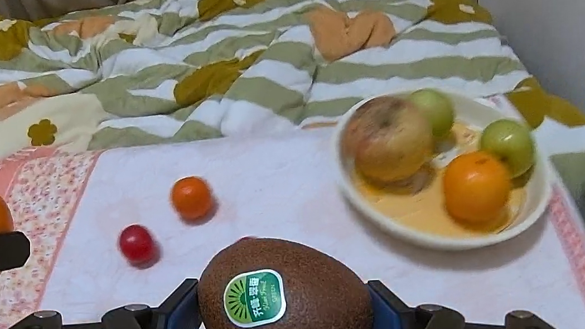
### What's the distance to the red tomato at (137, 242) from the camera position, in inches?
Around 12.7 in.

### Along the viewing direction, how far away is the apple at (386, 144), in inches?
Close to 12.6 in.

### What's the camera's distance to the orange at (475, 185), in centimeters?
It's roughly 29.5 cm from the lens.

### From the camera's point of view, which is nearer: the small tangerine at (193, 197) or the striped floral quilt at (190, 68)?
Pretty sure it's the small tangerine.

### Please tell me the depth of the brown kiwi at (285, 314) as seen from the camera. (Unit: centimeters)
It's about 11.1 cm away.

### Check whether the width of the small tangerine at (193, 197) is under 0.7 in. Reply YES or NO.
NO

